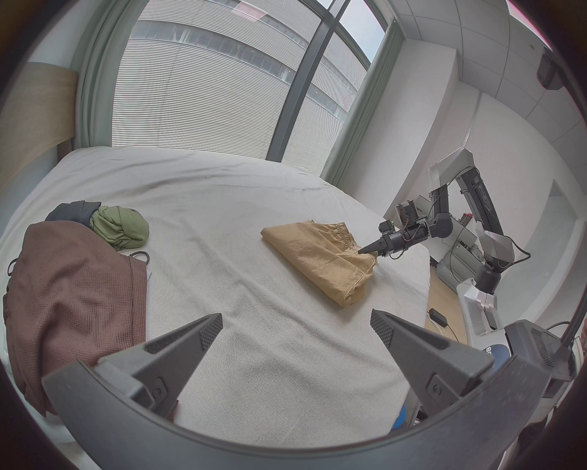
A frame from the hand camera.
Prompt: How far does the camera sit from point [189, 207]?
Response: 36.9 cm

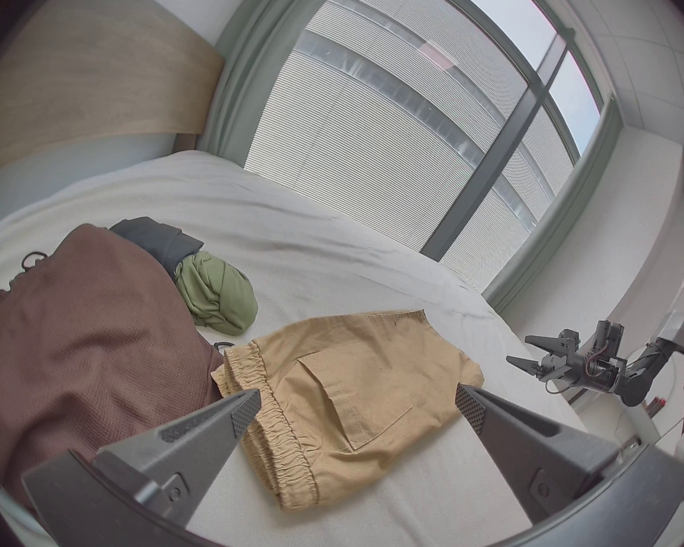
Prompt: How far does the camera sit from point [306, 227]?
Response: 66.2 cm

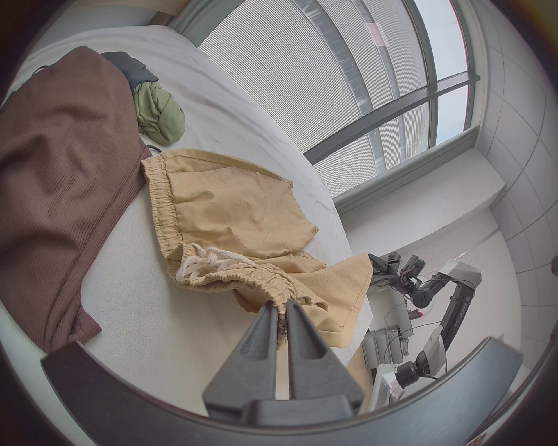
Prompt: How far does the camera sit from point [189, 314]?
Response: 14.1 cm

